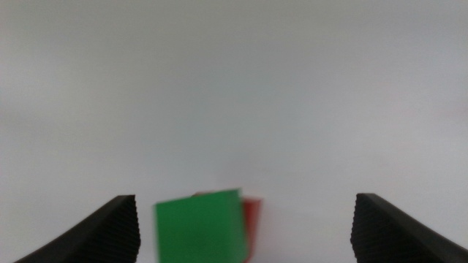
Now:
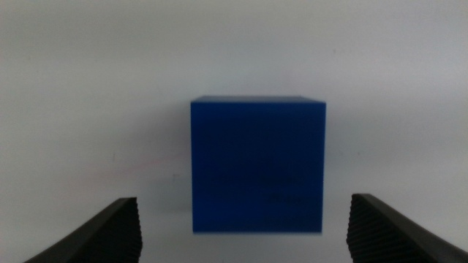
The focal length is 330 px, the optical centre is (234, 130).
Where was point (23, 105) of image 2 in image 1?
[408, 67]
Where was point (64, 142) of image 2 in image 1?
[428, 92]
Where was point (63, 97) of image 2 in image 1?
[435, 67]
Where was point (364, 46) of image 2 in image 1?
out of view
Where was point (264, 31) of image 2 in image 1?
out of view
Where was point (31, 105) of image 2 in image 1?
[413, 68]
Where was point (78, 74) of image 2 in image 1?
[447, 56]
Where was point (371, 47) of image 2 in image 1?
out of view
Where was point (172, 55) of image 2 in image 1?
out of view
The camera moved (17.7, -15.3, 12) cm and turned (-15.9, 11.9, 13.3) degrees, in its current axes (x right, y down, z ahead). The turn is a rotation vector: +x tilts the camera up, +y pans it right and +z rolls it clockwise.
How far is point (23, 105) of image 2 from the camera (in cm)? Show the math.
Same point in image 1: (408, 67)
Lens distortion: small
Without the rotation = (408, 67) rotated by (15.9, -11.9, -13.3) degrees = (312, -59)
Disparity in x = 312 - 23 = 289 px
Pixels from centre = 312 - 234 = 78 px
Depth = (focal length * move right - pixels from centre * move ahead) / disparity = (330 * 17.7 - 78 * 12) / 289 = (5841 - 936) / 289 = 4905 / 289 = 17.0 cm
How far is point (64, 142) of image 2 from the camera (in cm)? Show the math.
Same point in image 1: (428, 92)
Lens distortion: small
Without the rotation = (428, 92) rotated by (15.9, -11.9, -13.3) degrees = (334, -35)
Disparity in x = 334 - 64 = 270 px
Pixels from centre = 334 - 234 = 100 px
Depth = (focal length * move right - pixels from centre * move ahead) / disparity = (330 * 17.7 - 100 * 12) / 270 = (5841 - 1200) / 270 = 4641 / 270 = 17.2 cm
